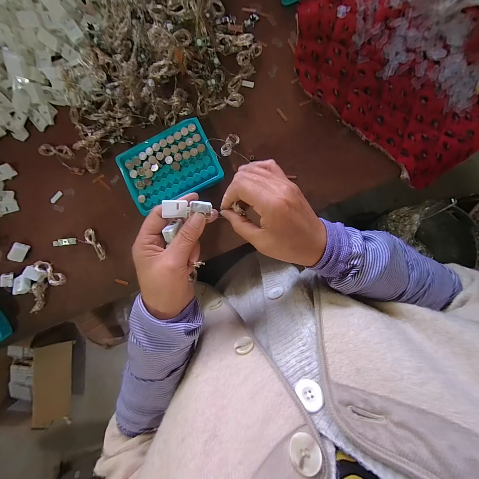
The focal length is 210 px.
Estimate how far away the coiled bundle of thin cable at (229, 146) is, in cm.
31.1
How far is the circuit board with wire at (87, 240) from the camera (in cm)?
33.5
